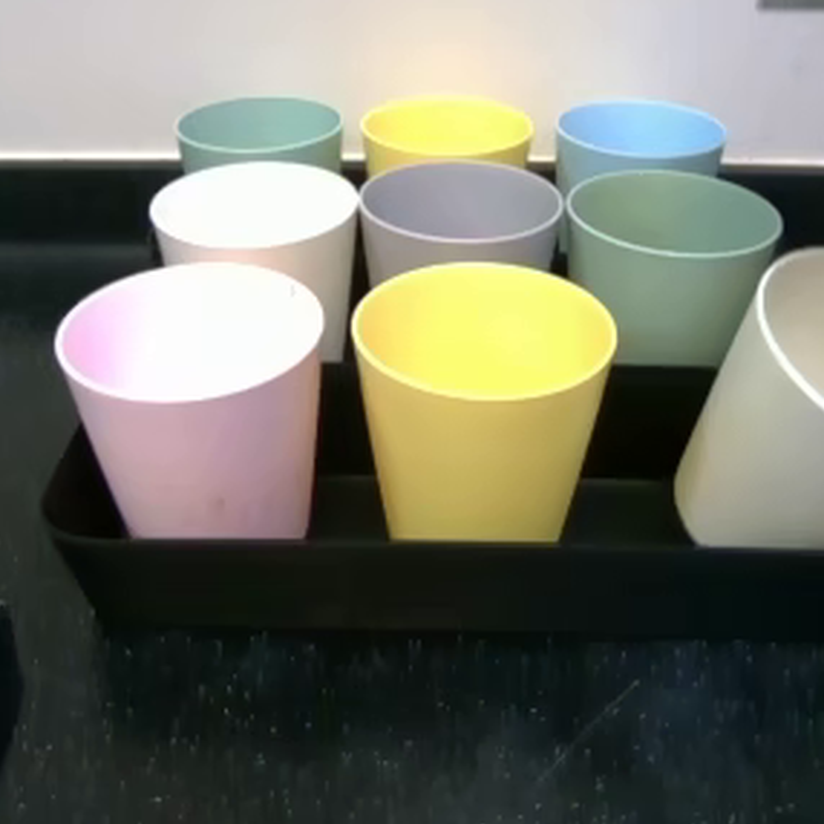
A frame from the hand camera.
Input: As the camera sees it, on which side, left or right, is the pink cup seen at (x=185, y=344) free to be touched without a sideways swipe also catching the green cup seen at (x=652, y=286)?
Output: left
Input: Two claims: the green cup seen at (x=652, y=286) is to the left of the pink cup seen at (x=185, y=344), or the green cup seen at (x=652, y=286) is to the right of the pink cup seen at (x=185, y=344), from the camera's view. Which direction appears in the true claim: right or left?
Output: right
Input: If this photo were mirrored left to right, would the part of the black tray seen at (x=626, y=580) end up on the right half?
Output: no
